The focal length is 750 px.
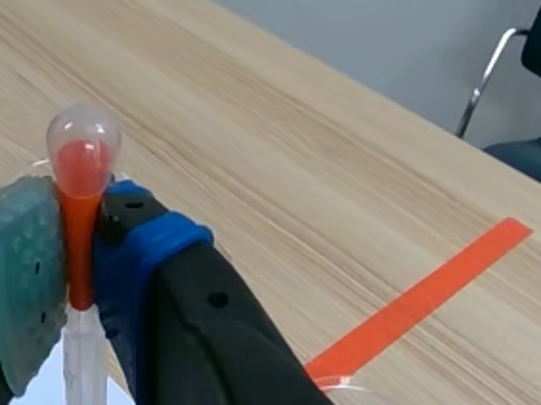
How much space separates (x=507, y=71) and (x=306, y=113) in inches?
27.78

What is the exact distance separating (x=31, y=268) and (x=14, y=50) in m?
0.57

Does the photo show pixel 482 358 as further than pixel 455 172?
No

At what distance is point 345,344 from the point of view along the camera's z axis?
44.2 cm

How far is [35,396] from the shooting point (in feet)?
1.19

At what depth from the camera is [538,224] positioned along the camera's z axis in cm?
58.0

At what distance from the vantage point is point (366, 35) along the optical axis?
4.134ft

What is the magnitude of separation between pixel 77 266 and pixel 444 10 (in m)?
1.19

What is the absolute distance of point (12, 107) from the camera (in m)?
0.56

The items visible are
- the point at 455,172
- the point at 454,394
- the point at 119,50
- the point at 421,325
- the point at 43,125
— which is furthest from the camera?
the point at 119,50

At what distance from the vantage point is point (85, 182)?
0.379 feet

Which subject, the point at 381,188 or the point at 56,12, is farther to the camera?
the point at 56,12

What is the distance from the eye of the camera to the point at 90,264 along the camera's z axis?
0.12m

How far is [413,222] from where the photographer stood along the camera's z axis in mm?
550

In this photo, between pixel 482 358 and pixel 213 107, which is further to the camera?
pixel 213 107

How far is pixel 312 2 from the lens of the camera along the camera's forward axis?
1229 mm

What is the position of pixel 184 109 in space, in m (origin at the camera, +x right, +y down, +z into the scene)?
(-0.071, -0.075, 0.606)

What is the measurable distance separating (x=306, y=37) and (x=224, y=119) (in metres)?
0.70

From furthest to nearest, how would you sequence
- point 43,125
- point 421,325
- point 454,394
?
point 43,125, point 421,325, point 454,394

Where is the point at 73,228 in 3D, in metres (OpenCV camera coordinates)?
(-0.032, 0.004, 0.118)

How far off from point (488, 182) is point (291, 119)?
0.526 feet

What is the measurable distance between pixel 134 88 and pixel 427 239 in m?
0.26

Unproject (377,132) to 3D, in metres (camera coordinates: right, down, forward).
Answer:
(0.086, -0.058, 0.638)
